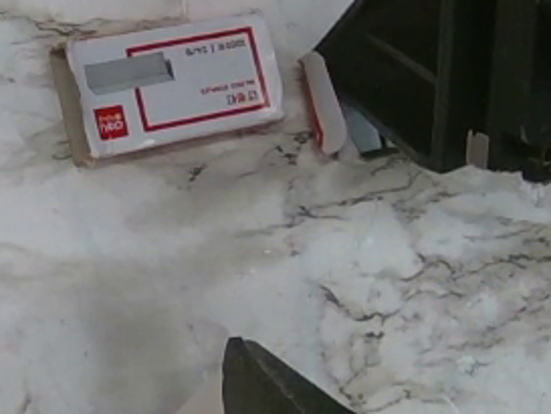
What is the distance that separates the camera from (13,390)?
261mm

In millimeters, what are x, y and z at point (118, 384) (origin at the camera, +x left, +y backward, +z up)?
(50, -276, -57)

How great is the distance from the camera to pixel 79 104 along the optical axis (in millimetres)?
264

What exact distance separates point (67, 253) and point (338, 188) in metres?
0.099

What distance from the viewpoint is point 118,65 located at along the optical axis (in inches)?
10.62

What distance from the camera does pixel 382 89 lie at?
27.3cm

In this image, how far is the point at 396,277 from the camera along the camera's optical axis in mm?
324

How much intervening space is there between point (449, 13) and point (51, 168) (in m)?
0.125

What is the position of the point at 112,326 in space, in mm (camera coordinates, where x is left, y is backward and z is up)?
(52, -277, -38)

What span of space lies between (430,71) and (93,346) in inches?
5.05

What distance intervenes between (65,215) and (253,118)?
0.222ft

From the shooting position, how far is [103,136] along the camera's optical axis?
266mm

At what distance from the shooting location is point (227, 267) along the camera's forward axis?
29.6 centimetres

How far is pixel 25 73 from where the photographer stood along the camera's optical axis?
272 millimetres

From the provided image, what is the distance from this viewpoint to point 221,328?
0.293m

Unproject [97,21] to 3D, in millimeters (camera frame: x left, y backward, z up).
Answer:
(58, -285, 61)
